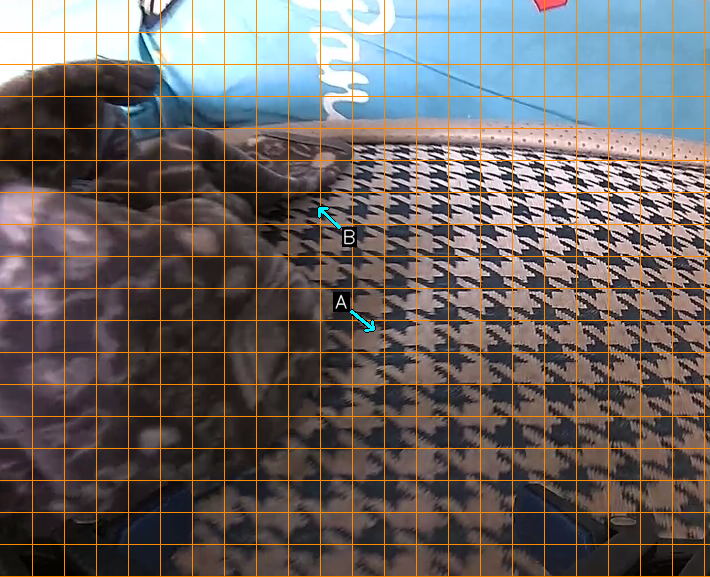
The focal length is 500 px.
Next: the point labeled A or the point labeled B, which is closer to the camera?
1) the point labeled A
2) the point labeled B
1
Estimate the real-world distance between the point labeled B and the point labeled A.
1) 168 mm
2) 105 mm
2
